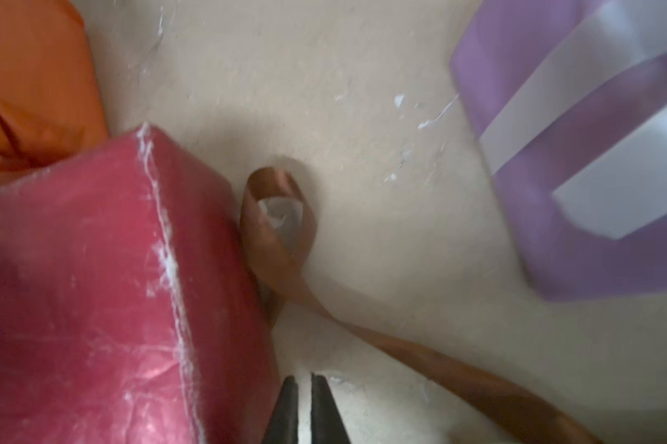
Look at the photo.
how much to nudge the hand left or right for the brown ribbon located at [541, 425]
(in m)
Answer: right: 0.107
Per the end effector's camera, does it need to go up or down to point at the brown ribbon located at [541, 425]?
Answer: down
